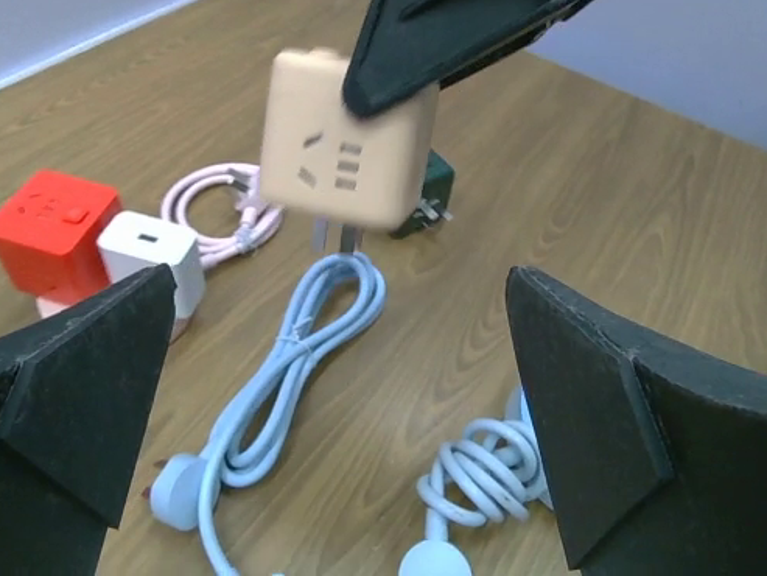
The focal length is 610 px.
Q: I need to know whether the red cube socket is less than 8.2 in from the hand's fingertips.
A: no
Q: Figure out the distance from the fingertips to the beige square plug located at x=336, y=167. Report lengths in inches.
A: approximately 2.8 in
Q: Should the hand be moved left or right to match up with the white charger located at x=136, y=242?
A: left
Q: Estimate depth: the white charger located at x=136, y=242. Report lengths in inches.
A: approximately 14.4 in
